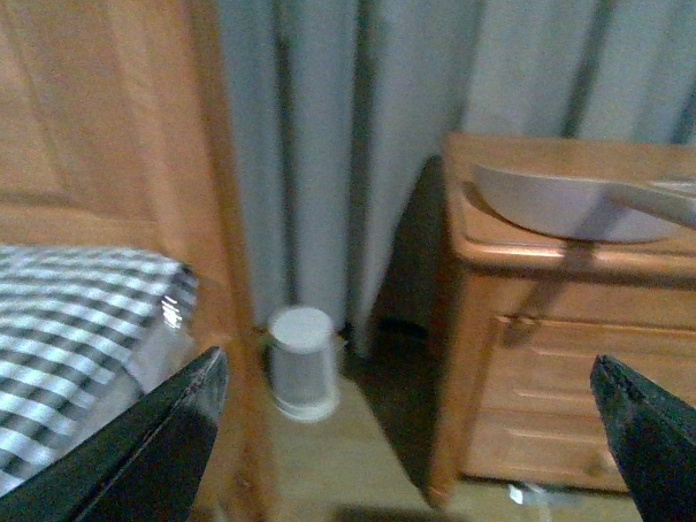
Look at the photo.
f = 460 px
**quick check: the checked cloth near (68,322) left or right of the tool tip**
left

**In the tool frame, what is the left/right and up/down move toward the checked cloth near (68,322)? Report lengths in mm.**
left by 217 millimeters, down by 121 millimeters

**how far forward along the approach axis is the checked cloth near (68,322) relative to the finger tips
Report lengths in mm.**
180 millimeters

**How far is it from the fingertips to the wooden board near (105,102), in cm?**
37.1 centimeters

